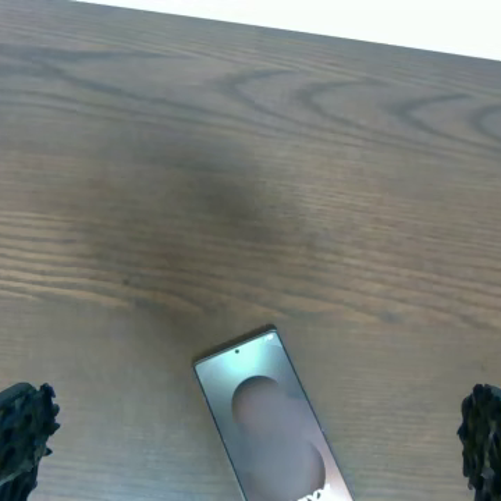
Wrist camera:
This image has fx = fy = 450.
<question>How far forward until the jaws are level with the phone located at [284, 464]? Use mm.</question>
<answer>170</answer>
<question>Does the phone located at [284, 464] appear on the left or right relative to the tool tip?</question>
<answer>right</answer>
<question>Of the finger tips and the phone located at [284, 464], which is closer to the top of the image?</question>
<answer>the finger tips</answer>
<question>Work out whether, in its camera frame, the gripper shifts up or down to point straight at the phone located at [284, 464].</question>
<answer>down</answer>
